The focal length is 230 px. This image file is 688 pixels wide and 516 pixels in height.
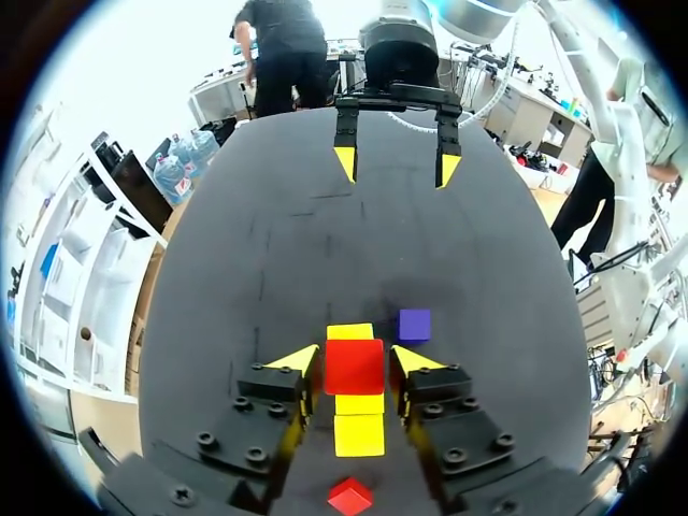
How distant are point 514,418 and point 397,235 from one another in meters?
0.282

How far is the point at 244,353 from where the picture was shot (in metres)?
0.221

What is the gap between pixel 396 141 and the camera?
0.407 metres

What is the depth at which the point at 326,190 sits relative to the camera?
0.338 m

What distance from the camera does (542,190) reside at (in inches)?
57.01

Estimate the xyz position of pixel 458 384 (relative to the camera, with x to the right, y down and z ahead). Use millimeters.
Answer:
(36, 43, 65)

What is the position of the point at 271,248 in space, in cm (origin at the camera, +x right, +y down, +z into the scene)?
(-11.1, -1.9, 28.9)

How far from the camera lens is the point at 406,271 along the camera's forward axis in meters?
0.265

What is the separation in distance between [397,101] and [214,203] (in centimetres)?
34.2

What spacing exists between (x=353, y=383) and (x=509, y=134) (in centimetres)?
201.9

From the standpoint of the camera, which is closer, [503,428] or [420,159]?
[503,428]

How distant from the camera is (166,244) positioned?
1237 millimetres

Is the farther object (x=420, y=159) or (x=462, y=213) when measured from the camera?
(x=420, y=159)

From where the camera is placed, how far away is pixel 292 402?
0.065 metres

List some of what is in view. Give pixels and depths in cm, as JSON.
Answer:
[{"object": "yellow cubes", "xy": [358, 434], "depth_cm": 11.0}]

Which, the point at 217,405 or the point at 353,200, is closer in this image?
the point at 217,405

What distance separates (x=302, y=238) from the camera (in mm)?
295

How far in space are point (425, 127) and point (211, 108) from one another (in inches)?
114.90
